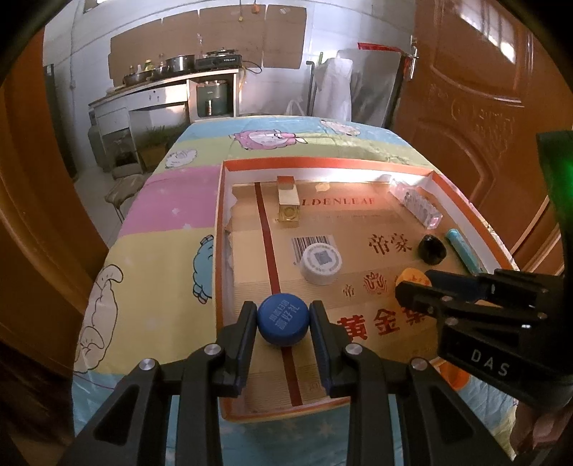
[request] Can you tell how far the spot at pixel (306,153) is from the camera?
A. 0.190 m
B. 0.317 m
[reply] B
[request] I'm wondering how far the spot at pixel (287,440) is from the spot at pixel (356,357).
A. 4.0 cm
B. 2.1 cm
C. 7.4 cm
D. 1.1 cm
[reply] C
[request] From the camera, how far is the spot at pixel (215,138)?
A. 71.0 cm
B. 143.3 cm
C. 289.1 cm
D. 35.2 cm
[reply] D
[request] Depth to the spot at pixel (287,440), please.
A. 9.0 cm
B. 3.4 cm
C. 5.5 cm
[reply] A
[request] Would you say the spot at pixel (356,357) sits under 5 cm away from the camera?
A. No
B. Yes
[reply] A
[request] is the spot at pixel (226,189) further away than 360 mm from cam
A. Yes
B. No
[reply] B
